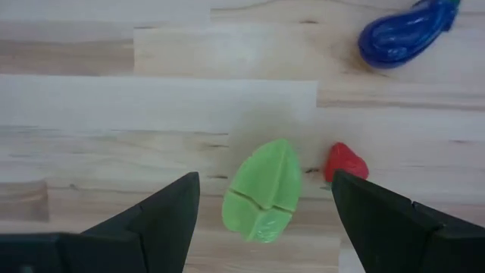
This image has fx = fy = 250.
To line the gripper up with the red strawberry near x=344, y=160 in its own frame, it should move 6.3 cm right and 2.2 cm down.
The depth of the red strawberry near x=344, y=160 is 17.9 cm.
